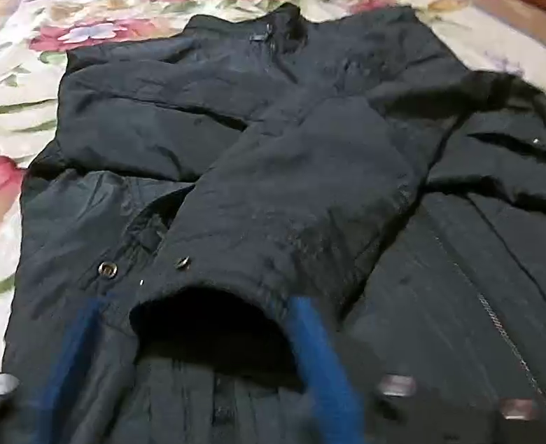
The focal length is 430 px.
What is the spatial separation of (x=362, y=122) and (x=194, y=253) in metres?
0.167

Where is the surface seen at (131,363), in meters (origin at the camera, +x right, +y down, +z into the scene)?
(-0.062, 0.065, 0.183)

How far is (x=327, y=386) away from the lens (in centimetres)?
8.5

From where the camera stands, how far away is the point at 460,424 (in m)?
0.074

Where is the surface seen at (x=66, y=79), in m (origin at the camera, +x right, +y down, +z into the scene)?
(-0.202, -0.143, 0.382)

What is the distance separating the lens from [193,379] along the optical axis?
176mm

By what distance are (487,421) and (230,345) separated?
132 millimetres

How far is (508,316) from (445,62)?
332mm

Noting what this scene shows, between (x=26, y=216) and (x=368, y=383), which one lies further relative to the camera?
(x=26, y=216)

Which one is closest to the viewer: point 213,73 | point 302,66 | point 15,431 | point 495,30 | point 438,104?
point 15,431

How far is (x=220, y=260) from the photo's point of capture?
0.552 ft

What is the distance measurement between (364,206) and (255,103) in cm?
18.7

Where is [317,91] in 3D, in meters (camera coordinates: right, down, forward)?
(0.043, -0.118, 0.386)

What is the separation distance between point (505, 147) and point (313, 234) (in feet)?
0.825

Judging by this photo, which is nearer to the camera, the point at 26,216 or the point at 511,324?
the point at 511,324

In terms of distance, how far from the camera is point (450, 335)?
0.192 m

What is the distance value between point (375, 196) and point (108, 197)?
0.571 ft

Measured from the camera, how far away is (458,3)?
0.727 meters

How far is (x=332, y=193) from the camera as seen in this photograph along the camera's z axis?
0.236 meters

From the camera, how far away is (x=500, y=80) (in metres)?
0.390

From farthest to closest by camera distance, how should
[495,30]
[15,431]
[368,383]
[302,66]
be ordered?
[495,30]
[302,66]
[368,383]
[15,431]

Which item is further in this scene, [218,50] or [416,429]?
[218,50]

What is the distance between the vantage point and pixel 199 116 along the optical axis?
356 millimetres
